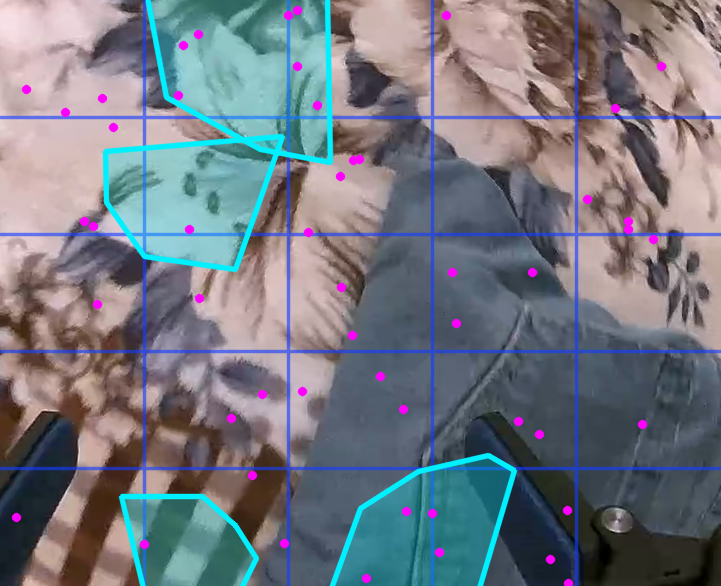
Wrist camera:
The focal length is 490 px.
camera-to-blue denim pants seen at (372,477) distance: 195 millimeters
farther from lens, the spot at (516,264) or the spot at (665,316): the spot at (665,316)
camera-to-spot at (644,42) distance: 289 millimeters
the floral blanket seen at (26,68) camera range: 190 millimeters
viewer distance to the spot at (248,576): 187 millimeters
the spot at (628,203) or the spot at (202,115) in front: the spot at (202,115)
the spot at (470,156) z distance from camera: 238 millimeters
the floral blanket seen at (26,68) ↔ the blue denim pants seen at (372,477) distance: 262 millimeters
